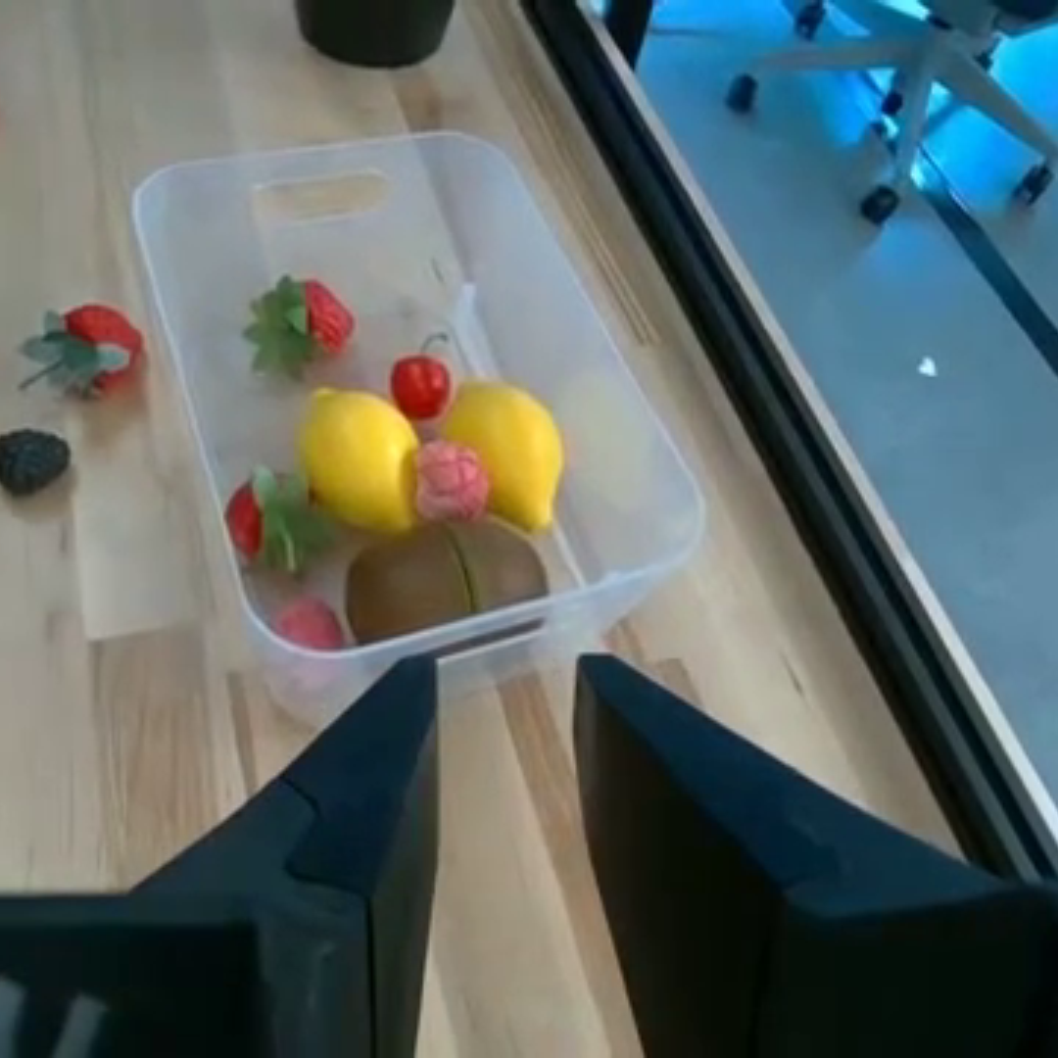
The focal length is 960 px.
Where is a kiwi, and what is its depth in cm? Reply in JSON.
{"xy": [459, 568], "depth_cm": 30.5}
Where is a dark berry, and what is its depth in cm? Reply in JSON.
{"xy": [30, 456], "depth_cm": 33.6}
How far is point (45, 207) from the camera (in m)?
0.421
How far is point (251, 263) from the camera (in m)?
0.403
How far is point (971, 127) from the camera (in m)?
2.033
